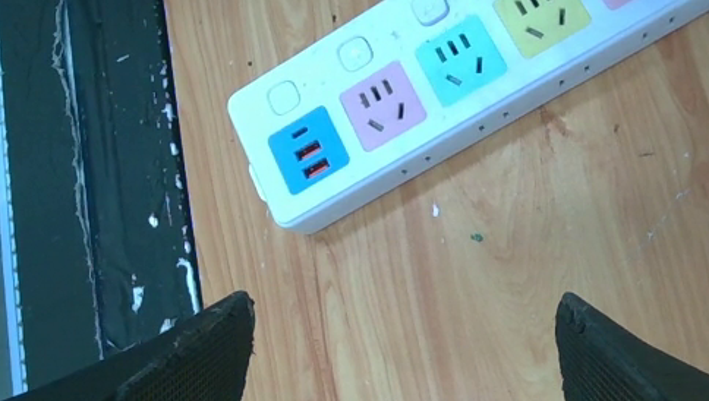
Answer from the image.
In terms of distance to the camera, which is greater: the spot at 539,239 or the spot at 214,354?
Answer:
The spot at 539,239
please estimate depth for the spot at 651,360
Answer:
9.5 cm
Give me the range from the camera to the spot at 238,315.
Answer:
13.9 cm
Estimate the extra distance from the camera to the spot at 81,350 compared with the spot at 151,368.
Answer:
27.3 cm
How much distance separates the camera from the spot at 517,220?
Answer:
29.6 cm
